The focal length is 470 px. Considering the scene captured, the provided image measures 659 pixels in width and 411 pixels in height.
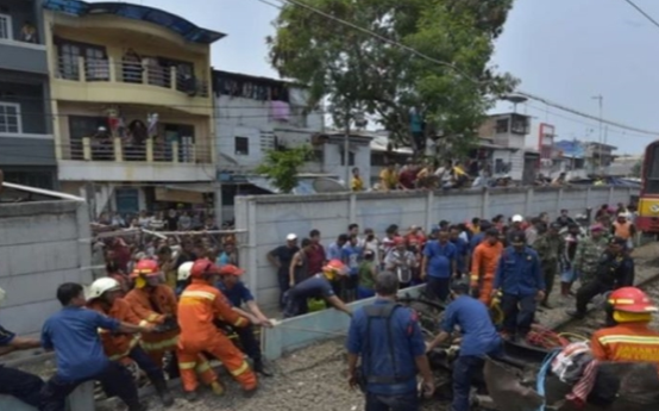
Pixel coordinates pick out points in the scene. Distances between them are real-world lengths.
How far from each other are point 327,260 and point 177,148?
505 inches

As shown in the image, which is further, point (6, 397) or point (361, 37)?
point (361, 37)

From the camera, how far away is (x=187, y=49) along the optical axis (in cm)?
2014

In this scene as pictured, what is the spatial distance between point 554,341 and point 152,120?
55.3 ft

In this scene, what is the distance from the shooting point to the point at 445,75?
16.5 m

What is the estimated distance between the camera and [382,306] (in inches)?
153

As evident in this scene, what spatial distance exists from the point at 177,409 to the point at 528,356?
12.7ft

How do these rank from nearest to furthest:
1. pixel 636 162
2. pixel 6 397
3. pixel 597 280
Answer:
pixel 6 397, pixel 597 280, pixel 636 162

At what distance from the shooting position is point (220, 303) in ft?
17.3

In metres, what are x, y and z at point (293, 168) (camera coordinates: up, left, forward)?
(1.45, 1.48, 18.66)

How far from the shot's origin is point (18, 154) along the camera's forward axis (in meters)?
15.9

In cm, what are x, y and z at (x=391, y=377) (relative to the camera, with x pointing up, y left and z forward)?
(-138, -50, 374)

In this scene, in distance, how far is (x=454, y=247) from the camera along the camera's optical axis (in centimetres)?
922

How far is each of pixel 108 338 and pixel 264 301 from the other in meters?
4.12

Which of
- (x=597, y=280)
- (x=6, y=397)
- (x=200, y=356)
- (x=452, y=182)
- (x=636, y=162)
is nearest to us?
(x=6, y=397)

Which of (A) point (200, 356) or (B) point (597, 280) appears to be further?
(B) point (597, 280)

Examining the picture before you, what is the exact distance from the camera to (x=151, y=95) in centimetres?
1848

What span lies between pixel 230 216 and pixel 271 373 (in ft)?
51.2

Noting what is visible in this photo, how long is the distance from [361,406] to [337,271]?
9.36 ft

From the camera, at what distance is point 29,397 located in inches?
168

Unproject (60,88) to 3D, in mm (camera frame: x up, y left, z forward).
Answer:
(4281, 9934, 16895)

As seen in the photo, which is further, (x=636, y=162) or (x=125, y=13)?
(x=636, y=162)

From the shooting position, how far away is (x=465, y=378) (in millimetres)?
4561
